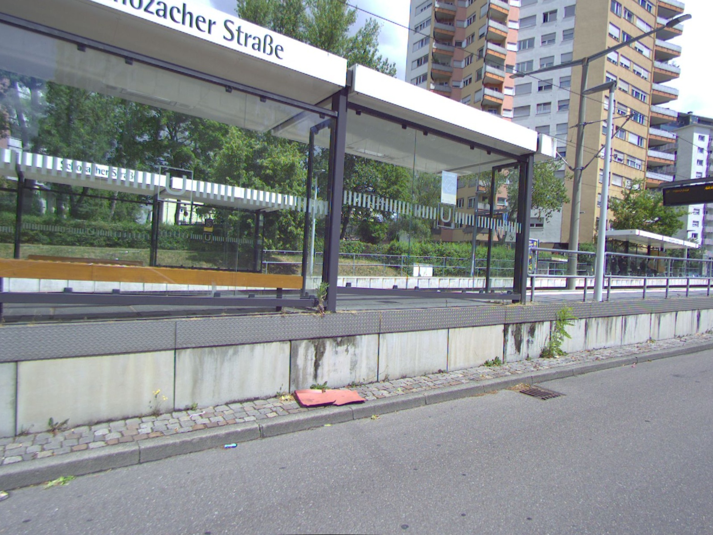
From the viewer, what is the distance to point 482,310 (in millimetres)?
6490

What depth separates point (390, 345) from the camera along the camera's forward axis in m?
5.49

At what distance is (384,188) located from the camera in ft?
118

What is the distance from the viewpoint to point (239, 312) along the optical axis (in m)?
4.32

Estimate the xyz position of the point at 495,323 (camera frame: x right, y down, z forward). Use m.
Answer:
(2.06, 0.80, 6.67)

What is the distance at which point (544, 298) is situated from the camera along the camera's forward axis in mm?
8219

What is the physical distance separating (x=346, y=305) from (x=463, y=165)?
4433 mm

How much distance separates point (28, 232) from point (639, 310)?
51.3 feet

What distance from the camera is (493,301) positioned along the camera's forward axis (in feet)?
22.4

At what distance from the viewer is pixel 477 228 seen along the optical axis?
5832 cm

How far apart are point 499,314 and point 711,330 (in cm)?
773

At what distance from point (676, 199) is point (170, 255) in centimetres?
2193

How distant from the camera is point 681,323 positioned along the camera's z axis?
1068 centimetres

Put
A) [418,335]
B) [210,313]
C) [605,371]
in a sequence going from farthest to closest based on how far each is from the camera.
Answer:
[605,371], [418,335], [210,313]

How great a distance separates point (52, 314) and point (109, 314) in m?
0.46

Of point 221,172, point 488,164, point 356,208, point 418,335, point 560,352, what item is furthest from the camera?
point 356,208

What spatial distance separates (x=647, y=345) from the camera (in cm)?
863

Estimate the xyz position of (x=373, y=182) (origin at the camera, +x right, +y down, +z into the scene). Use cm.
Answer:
(130, -658, 3559)

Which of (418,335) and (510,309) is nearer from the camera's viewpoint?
(418,335)

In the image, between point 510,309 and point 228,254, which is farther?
point 228,254

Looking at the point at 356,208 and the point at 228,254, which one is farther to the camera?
the point at 356,208

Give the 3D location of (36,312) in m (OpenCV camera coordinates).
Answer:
(-2.83, 0.38, 3.72)

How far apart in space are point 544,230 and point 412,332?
180ft
